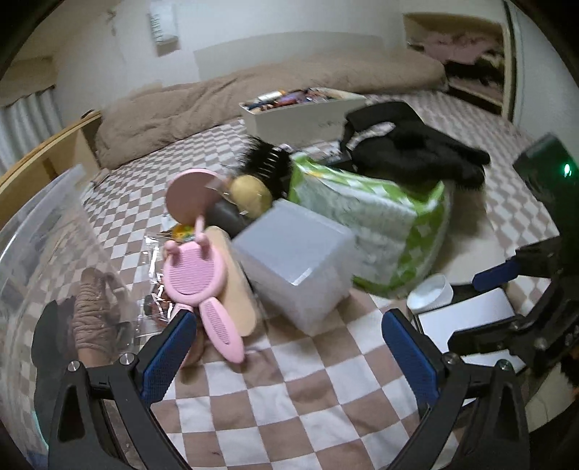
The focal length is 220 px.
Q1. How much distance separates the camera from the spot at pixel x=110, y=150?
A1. 66.6 centimetres

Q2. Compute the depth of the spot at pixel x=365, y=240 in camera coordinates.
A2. 21.0 centimetres

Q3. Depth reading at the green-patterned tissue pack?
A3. 19.8 centimetres

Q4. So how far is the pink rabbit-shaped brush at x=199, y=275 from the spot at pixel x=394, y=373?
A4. 21.7 centimetres

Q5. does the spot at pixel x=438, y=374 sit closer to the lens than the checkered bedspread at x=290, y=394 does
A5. yes

